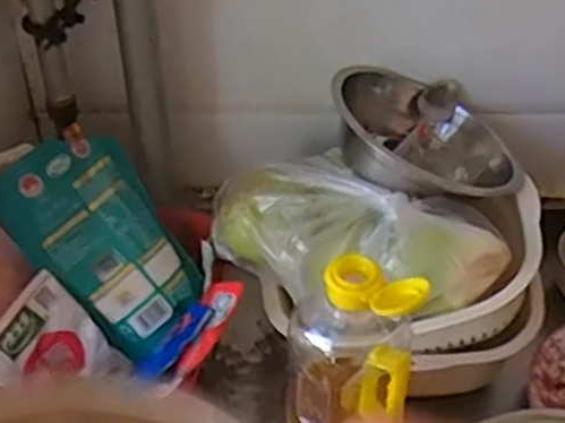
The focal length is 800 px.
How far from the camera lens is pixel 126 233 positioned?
0.681m

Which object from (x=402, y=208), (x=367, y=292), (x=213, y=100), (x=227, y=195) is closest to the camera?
(x=367, y=292)

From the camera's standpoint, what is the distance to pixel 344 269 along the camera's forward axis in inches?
20.20

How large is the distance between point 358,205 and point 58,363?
27.1cm

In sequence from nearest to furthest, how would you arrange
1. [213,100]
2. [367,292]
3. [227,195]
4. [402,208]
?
[367,292]
[402,208]
[227,195]
[213,100]

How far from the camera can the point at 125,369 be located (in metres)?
0.678

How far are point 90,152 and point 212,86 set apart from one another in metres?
0.162

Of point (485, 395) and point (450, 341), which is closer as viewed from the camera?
point (450, 341)

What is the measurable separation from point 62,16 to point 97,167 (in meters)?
0.128

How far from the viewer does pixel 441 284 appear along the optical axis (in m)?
0.608

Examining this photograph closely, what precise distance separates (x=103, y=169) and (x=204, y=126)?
5.88 inches

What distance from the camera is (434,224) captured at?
618 millimetres

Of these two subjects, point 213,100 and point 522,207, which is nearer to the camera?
point 522,207

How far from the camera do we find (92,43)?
74.0 cm

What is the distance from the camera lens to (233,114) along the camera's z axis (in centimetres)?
79.7

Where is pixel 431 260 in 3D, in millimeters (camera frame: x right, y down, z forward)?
(115, 38, 607)

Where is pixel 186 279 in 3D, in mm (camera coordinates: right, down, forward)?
(-85, 61, 707)

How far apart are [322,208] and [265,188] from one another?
4.9cm

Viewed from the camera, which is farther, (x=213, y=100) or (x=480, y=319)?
(x=213, y=100)

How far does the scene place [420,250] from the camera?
0.607 metres

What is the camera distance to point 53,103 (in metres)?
0.698

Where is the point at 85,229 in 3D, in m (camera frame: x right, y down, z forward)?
(-0.165, 0.015, 0.671)

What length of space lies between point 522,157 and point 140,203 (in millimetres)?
422
